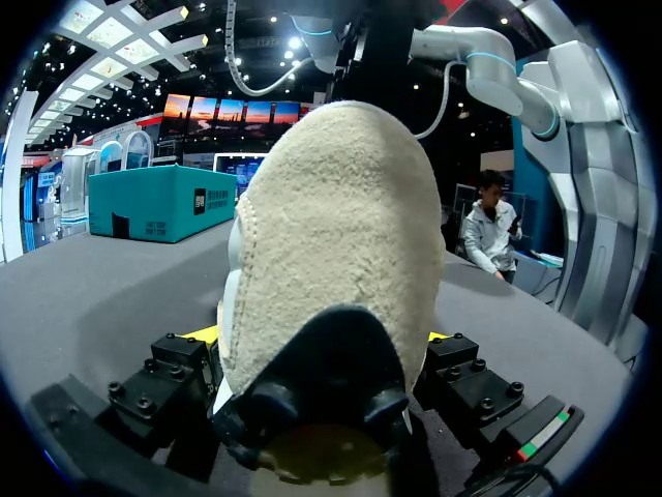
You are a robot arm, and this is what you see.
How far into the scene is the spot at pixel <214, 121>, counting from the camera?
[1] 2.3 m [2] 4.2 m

[2] 4.2 m

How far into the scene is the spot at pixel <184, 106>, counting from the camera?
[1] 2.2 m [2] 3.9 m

[2] 3.9 m

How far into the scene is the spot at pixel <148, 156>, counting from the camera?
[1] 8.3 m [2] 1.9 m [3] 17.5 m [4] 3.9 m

[4] 3.9 m

